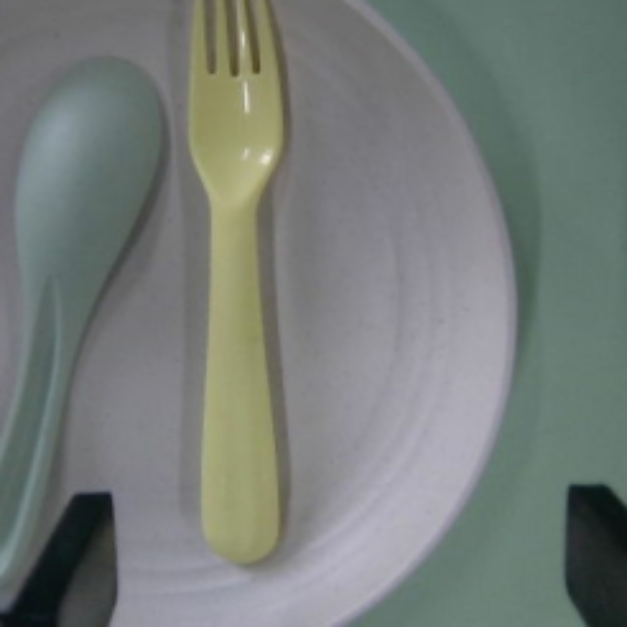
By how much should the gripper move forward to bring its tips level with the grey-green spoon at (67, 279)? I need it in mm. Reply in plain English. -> That'd be 56 millimeters.
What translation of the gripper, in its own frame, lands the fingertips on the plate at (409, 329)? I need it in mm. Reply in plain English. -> Head 24 millimeters to the right, 24 millimeters up and 61 millimeters forward.
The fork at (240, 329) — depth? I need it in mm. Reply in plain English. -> It's 213 millimeters away.
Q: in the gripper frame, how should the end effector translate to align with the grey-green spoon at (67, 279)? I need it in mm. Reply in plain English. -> The move is 70 millimeters to the left and 39 millimeters up.
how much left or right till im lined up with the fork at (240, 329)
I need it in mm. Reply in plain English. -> Should be 23 millimeters to the left.
